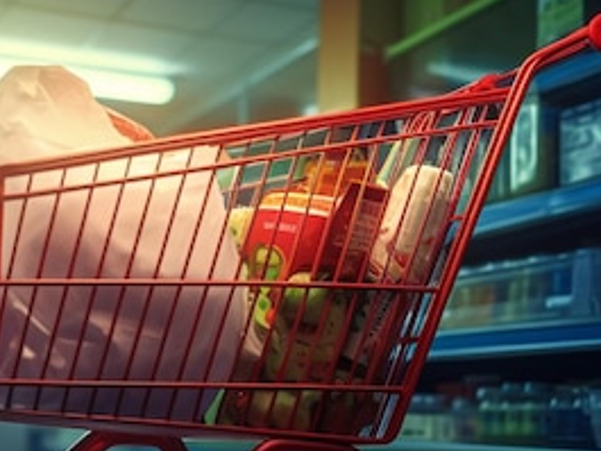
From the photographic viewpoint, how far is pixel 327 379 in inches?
53.8

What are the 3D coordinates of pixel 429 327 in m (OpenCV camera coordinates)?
(0.17, 0.14, 1.37)

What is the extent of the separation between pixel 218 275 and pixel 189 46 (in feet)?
18.7

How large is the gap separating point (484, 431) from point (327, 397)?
2.40 metres

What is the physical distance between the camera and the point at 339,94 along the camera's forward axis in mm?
5457

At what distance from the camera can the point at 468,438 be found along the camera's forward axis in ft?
12.3

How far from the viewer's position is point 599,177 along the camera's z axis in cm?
324

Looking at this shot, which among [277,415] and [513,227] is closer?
[277,415]

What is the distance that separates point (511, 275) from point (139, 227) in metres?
2.65

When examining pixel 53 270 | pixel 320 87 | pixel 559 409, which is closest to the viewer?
pixel 53 270

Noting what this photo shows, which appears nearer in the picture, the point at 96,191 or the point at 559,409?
the point at 96,191

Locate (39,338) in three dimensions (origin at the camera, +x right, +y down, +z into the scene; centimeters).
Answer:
(-35, 15, 136)

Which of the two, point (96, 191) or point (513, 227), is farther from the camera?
point (513, 227)

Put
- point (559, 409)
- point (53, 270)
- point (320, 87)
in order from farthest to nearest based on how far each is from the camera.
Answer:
point (320, 87)
point (559, 409)
point (53, 270)

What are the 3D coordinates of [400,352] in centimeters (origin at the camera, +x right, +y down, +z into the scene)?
(14, 18, 146)

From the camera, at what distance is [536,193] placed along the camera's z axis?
3.54 meters

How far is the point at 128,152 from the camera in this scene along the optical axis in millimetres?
1330

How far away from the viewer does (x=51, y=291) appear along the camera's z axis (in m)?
1.37

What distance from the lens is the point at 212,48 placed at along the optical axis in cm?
695

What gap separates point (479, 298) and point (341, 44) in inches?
81.3

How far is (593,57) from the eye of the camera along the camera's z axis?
3.46 metres

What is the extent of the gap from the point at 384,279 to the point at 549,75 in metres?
2.36

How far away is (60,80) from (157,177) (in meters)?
0.27
